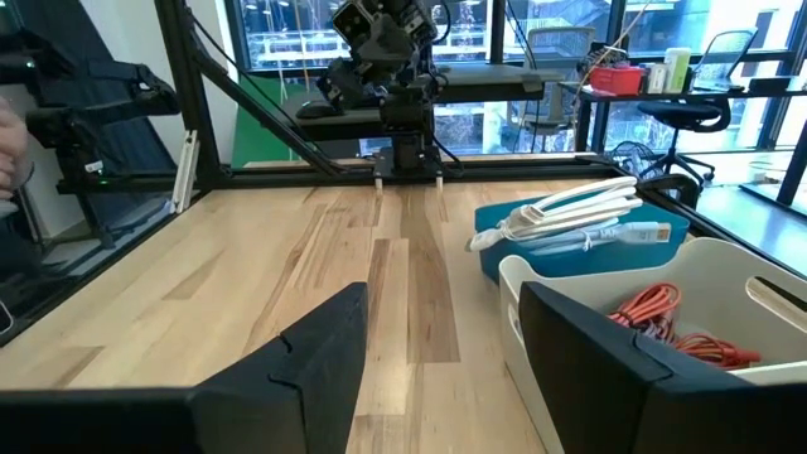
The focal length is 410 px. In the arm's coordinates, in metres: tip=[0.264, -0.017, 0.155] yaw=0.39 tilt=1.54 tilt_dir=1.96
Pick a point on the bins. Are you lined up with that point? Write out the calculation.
Bins: pixel (537, 358)
Spot straight below the gripper: below the picture
Offset right in the picture ≈ 0.018 m
Offset up in the picture ≈ -0.018 m (as if seen from straight overhead; perspective puts the point's pixel above the landing spot)
Picture right, in the arm's axes = (cos(yaw), sin(yaw)) = (cos(0.39), sin(0.39)) = (0.925, 0.380)
Picture up, in the arm's axes = (-sin(yaw), cos(yaw)) = (-0.380, 0.925)
Move = offset right × picture right + offset up × picture up = 0.018 × (0.925, 0.380) + (-0.018) × (-0.380, 0.925) = (0.023, -0.010) m
Goal = tip + move = (0.264, -0.017) + (0.023, -0.010) = (0.287, -0.027) m
Length of the move = √(0.023² + (-0.010)²) = 0.025 m
Lined up (within 0.02 m)? 0.025 ≥ 0.02, so no
